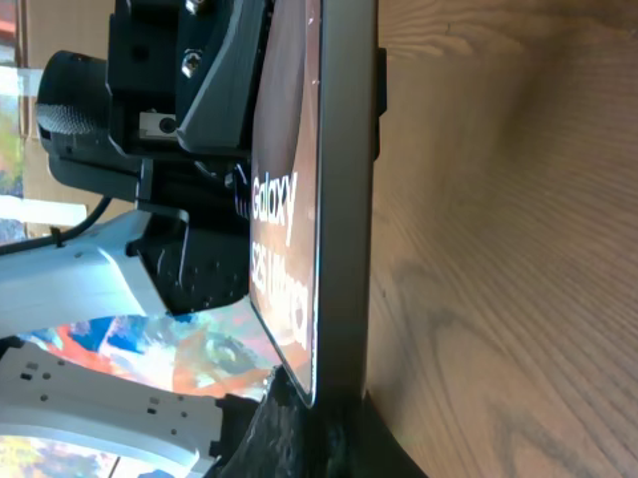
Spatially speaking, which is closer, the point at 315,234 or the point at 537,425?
the point at 315,234

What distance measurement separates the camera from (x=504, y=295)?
0.907 ft

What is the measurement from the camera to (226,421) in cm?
40.2

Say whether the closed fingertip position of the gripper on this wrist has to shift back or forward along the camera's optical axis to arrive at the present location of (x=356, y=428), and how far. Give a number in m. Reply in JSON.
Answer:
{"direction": "back", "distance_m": 0.030}

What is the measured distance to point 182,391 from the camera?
1074 mm

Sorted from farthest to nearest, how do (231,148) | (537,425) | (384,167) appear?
(384,167) > (537,425) > (231,148)

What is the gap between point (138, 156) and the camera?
0.517ft

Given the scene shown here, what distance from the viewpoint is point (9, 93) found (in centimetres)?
80.1

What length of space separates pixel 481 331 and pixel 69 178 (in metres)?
0.272

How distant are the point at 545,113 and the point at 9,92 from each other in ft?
3.059

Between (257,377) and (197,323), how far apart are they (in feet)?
0.696

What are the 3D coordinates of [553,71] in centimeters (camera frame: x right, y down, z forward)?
(14.0, -10.0, 26.0)

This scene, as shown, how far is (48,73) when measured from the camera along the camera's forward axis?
20.5 centimetres

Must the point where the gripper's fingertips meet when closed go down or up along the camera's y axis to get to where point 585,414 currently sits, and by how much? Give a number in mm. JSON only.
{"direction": "down", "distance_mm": 48}

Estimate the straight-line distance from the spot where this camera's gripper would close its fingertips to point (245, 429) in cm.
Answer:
35.1

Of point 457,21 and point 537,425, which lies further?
point 457,21

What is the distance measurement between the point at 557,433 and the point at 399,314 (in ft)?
0.716

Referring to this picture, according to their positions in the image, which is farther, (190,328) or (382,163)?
(190,328)

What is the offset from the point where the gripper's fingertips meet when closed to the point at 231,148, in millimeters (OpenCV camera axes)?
(-24, -63, 40)

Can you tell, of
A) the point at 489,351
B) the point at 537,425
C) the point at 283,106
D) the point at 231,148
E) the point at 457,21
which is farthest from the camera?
the point at 457,21

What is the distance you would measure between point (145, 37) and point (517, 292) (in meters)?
0.239

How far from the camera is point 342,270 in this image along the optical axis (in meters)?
0.064

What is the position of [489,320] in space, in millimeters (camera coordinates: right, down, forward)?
(112, 54, 288)

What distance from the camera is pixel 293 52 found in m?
0.079

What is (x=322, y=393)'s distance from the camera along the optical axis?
0.215ft

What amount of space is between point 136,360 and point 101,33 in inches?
28.69

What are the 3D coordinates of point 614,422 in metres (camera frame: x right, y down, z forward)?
(0.128, 0.080, 0.191)
